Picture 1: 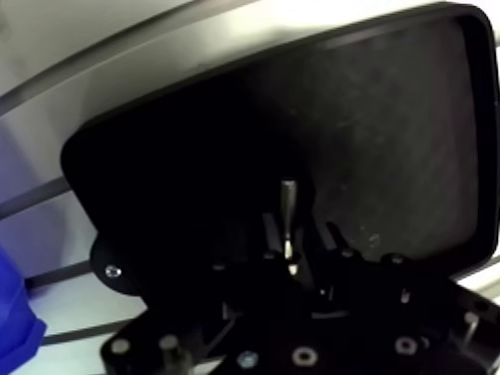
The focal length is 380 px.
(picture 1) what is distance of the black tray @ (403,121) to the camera 6.6 in
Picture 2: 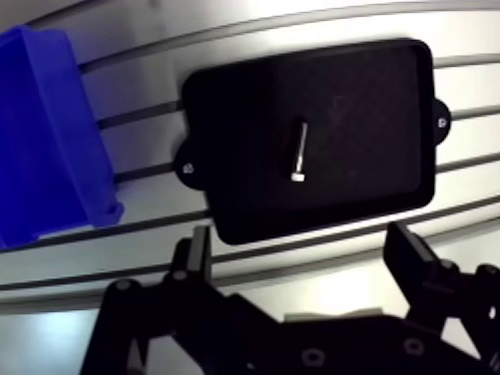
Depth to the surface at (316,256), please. 14.4 in
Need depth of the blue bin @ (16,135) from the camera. 11.5 in
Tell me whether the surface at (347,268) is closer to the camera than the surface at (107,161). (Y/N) N
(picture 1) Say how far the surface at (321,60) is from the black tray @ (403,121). 2.0 in
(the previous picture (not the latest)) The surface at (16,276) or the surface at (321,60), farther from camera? the surface at (16,276)
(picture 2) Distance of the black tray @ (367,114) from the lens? 11.9 in
